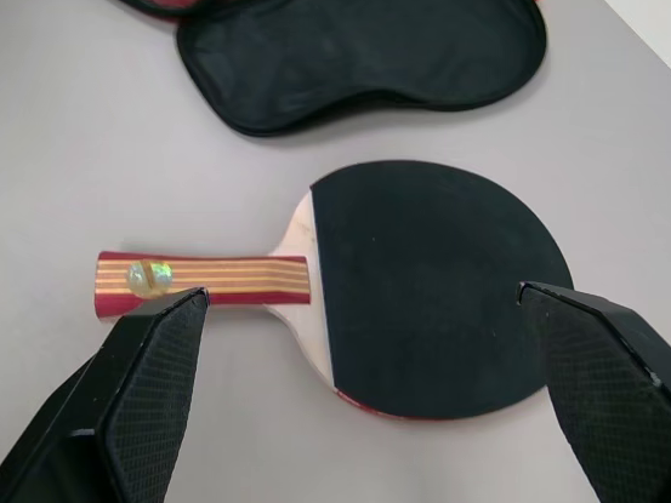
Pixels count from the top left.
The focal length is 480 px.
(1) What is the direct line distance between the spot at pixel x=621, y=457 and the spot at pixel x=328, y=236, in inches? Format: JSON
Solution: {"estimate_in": 7.8}
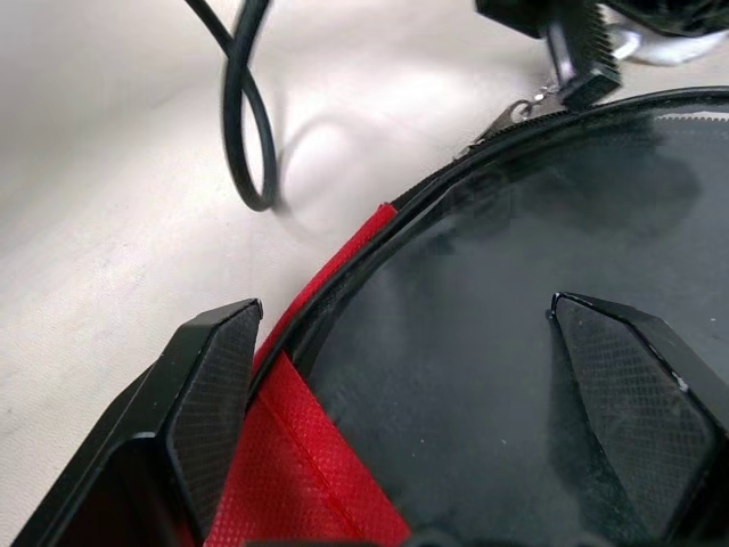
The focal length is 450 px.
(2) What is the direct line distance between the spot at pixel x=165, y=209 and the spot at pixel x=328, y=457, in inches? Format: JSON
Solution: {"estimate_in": 4.4}
